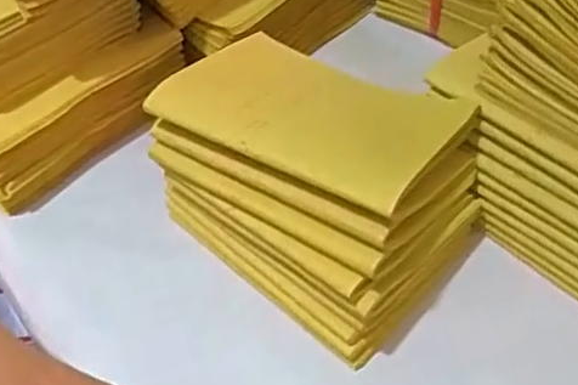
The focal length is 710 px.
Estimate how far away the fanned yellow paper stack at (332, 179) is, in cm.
42.8
